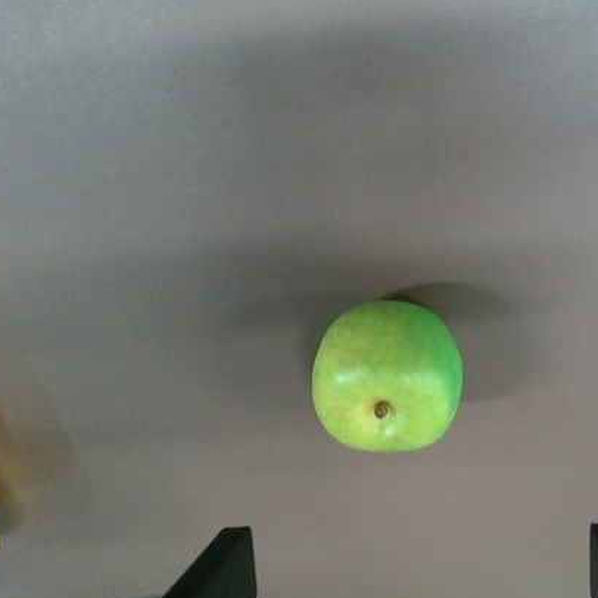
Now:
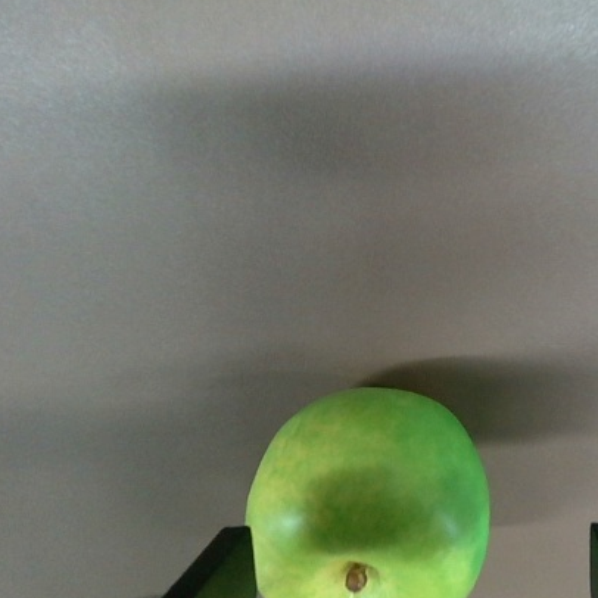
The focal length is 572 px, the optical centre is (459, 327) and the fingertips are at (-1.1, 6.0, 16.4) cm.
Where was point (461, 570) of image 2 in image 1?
[444, 405]
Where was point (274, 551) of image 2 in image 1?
[333, 391]
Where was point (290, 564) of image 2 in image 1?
[343, 399]
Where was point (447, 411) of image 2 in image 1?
[436, 315]
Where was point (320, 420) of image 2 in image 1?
[359, 316]
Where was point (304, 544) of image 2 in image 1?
[351, 387]
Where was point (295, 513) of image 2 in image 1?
[346, 369]
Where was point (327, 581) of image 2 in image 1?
[364, 411]
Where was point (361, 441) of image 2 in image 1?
[385, 327]
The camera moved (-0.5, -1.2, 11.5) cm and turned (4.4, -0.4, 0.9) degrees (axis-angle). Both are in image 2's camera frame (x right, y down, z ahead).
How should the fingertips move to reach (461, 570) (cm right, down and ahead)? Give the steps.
In image 1: (444, 405)
Lens distortion: small
Corrected for the turn = (444, 405) rotated by (-4.4, 0.4, -0.9) degrees = (449, 450)
Disparity in y = 450 - 570 = -120 px
Pixels from centre = 450 - 327 = 123 px
Depth = (focal length * move down - pixels from centre * move ahead) / disparity = (572 * (-1.2) - 123 * 11.5) / (-120) = (-686.4 - 1414.5) / (-120) = -2100.9 / (-120) = 17.5 cm
Right of the camera = (x - centre x) * depth / focal length = (461 - 459) * 17.5 / 572 = 0.1 cm
Down from the camera = (y - centre y) * depth / focal length = (570 - 327) * 17.5 / 572 = 7.4 cm
From the fingertips = (right, down, depth) - fingertips = (0.1, 7.4, 17.5) - (-1.1, 6.0, 16.4) = (1.2, 1.4, 1.1) cm
Between the fingers? maybe
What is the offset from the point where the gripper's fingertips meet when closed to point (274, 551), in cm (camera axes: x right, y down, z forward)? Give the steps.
In image 1: (333, 391)
Lens distortion: small
Corrected for the turn = (333, 391) rotated by (-4.4, 0.4, -0.9) degrees = (337, 438)
Disparity in y = 438 - 551 = -113 px
Pixels from centre = 438 - 327 = 111 px
Depth = (focal length * move down - pixels from centre * move ahead) / disparity = (572 * (-1.2) - 111 * 11.5) / (-113) = (-686.4 - 1276.5) / (-113) = -1962.9 / (-113) = 17.4 cm
Right of the camera = (x - centre x) * depth / focal length = (274 - 459) * 17.4 / 572 = -5.6 cm
Down from the camera = (y - centre y) * depth / focal length = (551 - 327) * 17.4 / 572 = 6.8 cm
From the fingertips = (right, down, depth) - fingertips = (-5.6, 6.8, 17.4) - (-1.1, 6.0, 16.4) = (-4.5, 0.8, 1.0) cm
Between the fingers? maybe
